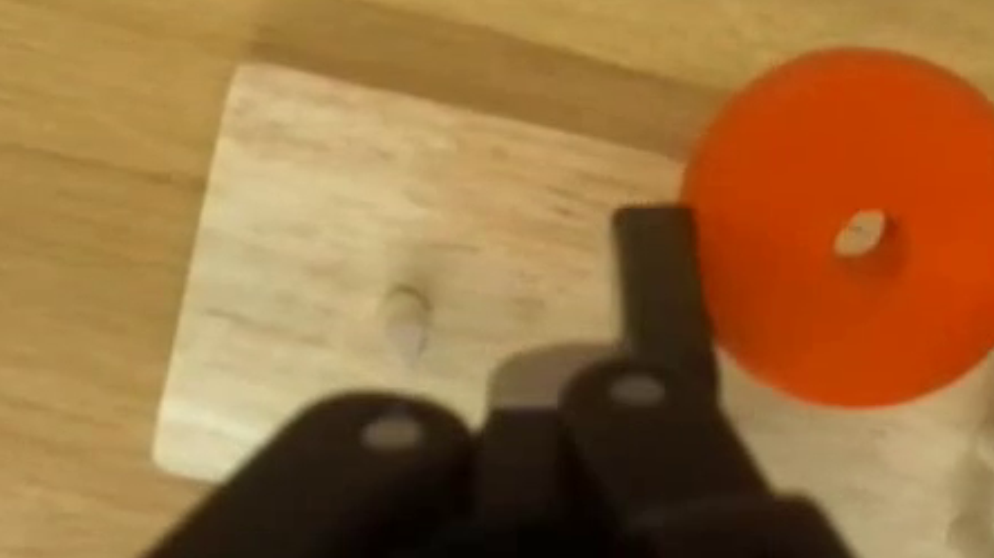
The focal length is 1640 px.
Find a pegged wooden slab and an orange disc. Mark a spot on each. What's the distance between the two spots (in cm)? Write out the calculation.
Pegged wooden slab: pixel (404, 216), depth ~ 21.4 cm
Orange disc: pixel (860, 317), depth ~ 16.4 cm
Offset in the image plane ~ 5.1 cm
Depth offset = 21.4 - 16.4 = 5.0 cm
Total distance = sqrt(offset in the image plane**2 + depth offset**2) = sqrt(5.1**2 + 5.0**2) = 7.1 cm
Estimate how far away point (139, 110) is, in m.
0.211
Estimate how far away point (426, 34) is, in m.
0.213
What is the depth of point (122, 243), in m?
0.213
